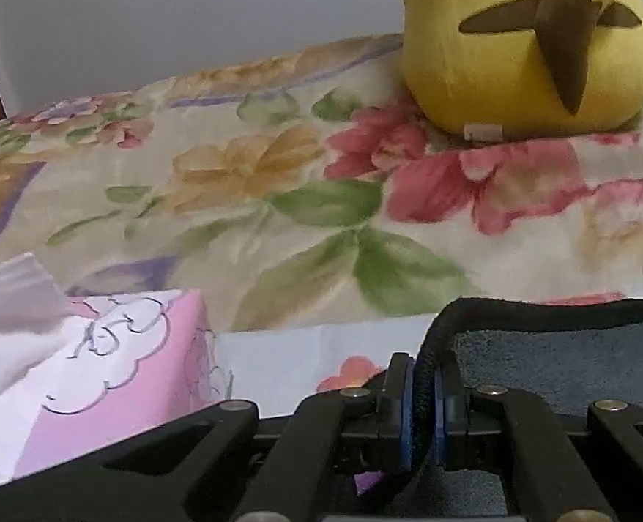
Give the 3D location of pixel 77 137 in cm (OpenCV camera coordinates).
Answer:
(-28.3, -13.4, 56.8)

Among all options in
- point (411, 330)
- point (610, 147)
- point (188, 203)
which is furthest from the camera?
point (188, 203)

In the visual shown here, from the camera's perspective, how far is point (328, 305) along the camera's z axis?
30.2 cm

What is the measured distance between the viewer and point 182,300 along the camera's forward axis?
201 millimetres

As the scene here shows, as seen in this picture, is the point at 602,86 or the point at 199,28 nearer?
the point at 602,86

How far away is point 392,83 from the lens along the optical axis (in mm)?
538

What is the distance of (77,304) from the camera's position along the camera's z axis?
7.89 inches

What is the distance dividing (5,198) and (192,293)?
0.375m

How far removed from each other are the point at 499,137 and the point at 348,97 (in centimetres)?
18.8

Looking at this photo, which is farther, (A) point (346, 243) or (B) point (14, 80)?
(B) point (14, 80)

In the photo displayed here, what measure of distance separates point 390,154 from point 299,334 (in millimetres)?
222

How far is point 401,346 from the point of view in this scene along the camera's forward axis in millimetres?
236

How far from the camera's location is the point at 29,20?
1.326 metres

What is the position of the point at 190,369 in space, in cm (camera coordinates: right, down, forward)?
(-4.7, 3.8, 18.8)

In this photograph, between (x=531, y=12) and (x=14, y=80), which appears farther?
(x=14, y=80)

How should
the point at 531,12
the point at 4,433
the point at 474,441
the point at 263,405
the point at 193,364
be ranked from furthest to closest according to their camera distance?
the point at 531,12 > the point at 263,405 > the point at 193,364 > the point at 4,433 > the point at 474,441

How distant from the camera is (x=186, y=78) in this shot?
0.685 meters

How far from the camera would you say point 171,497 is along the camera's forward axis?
0.068 m

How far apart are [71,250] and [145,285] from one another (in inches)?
3.66

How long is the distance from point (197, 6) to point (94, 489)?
4.773 ft

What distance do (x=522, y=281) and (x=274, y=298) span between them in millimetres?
142

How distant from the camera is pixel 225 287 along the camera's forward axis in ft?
1.104

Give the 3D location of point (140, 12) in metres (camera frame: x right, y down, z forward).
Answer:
(-0.521, -0.656, 1.323)
